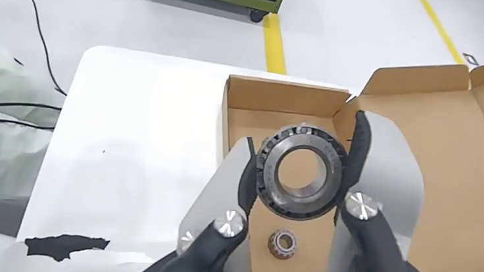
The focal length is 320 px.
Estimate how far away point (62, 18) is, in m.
1.222
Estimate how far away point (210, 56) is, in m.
1.367
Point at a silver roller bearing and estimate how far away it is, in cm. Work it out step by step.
Position in the image: (311, 201)
Edge pixels: (291, 218), (306, 124)
Span in pixels = √((306 − 291)² + (218 − 124)²) = 95 px
Actual span ≈ 3.7 cm
Distance = focal length × actual span / span in pixels = 320 × 3.7 / 95 = 12.5 cm
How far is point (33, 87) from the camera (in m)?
0.586
